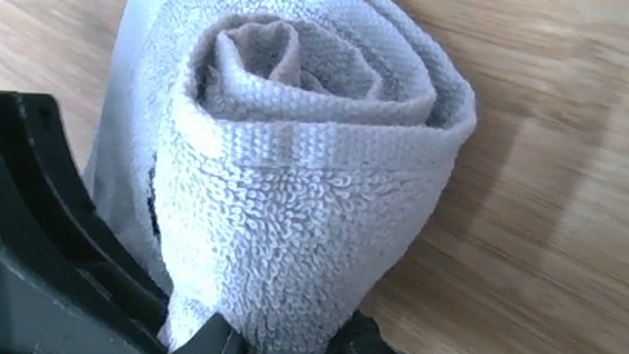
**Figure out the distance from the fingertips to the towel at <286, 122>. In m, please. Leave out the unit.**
0.061

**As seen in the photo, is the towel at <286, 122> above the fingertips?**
yes

